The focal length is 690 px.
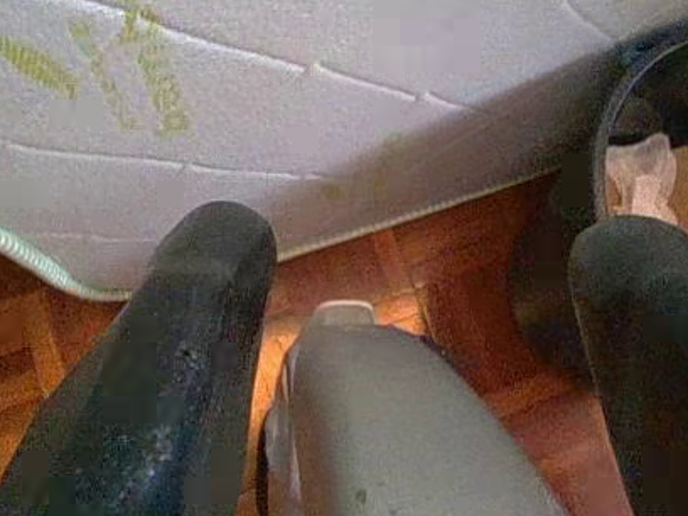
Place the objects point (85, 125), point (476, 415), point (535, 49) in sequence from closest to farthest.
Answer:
point (476, 415) → point (85, 125) → point (535, 49)

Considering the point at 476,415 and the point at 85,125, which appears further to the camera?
the point at 85,125

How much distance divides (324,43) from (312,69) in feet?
0.071

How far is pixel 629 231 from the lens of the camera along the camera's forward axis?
0.091m

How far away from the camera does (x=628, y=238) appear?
9.0 cm

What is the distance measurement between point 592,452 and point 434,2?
0.500 metres

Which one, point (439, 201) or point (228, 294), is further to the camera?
point (439, 201)

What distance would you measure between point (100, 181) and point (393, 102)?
169 mm

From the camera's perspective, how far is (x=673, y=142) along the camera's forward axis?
0.545 m

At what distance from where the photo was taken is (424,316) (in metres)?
0.664

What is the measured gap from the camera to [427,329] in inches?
25.94

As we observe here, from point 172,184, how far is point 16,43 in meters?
0.161

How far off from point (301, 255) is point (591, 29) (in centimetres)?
35.6

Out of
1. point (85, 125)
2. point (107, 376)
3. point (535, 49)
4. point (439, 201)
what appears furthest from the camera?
point (439, 201)

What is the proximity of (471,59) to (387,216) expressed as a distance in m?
0.275

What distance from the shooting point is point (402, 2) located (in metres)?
0.298

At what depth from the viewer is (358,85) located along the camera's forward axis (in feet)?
1.181

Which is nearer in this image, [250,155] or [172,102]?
[172,102]

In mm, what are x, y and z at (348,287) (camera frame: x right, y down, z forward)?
(4, 28, 661)

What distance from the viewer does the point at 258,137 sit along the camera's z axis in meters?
0.380

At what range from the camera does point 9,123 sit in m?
0.294

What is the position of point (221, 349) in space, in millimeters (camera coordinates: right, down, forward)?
(-12, 9, 70)

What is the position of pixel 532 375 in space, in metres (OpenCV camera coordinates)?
(0.180, 0.112, 0.655)
